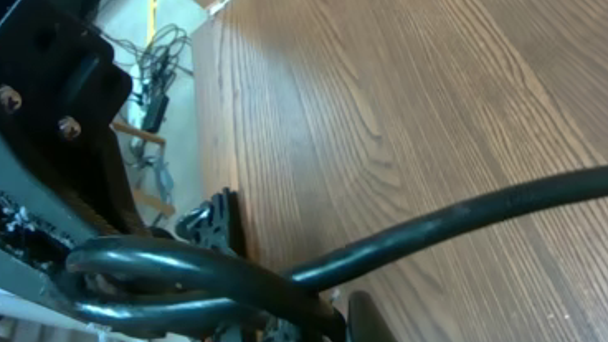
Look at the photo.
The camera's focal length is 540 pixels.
Depth estimate for pixel [88, 38], please. I need it in cm. Answer: 17.2 cm
Please tell me the depth of pixel [555, 299] as seen from the camera. I need it in cm. Answer: 39.2 cm
Tell me the distance between pixel [417, 182] and pixel [88, 38]. I need it in cm. Answer: 38.9 cm
Estimate the extra distance from the camera to pixel [417, 182] compared with pixel [597, 119]. I need it in cm. Answer: 9.3 cm
In this picture, how far from the camera is pixel [412, 184], in cm? Answer: 51.7 cm
How much further from the camera does pixel [278, 159] appear to be than pixel [532, 40], in cm? Answer: 17.3 cm
Measure how far pixel [532, 40] and pixel [597, 119] are from each other. I need it in cm. Answer: 11.1 cm
How far is pixel [555, 299] away from pixel [278, 159], in cm? Answer: 36.4 cm
